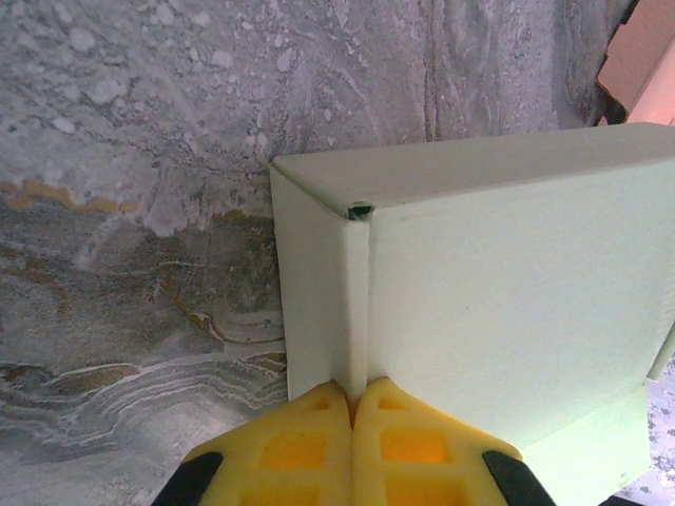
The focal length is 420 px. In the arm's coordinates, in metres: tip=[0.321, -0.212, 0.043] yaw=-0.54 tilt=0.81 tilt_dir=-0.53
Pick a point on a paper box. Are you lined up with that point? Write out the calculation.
Paper box: pixel (493, 273)
Going straight down, the gripper lands at: (292, 368)
Error right in the picture: about 0.034 m
Error up in the picture: about 0.027 m
Picture right, in the arm's axes = (cos(yaw), sin(yaw)) = (cos(-0.54), sin(-0.54)) = (0.858, -0.514)
Picture up, in the arm's axes = (-sin(yaw), cos(yaw)) = (0.514, 0.858)
Move = error right * picture right + error up * picture up = 0.034 * (0.858, -0.514) + 0.027 * (0.514, 0.858) = (0.043, 0.006) m
Target = tip + move = (0.321, -0.212) + (0.043, 0.006) = (0.364, -0.206) m
Length of the move = sqrt(0.043^2 + 0.006^2) = 0.043 m
Lined up (within 0.02 m)? 0.043 >= 0.02, so no
